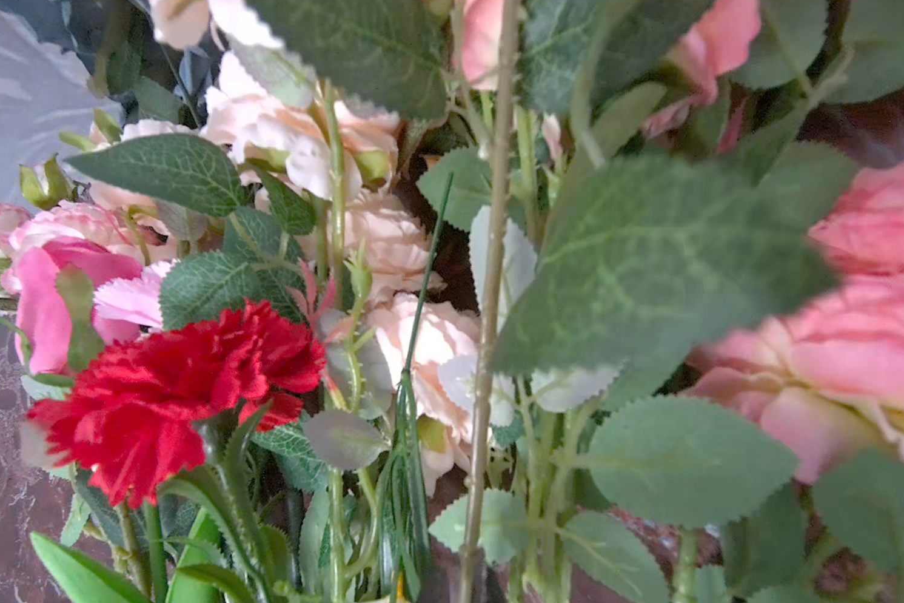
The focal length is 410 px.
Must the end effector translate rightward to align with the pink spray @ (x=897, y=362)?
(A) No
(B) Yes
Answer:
B
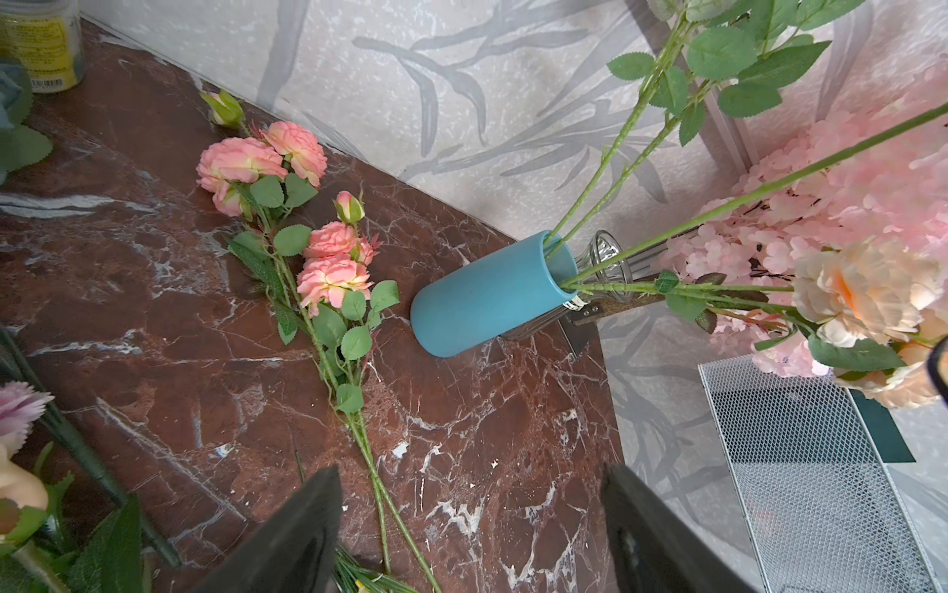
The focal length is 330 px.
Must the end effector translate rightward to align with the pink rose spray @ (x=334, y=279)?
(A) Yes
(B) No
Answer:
B
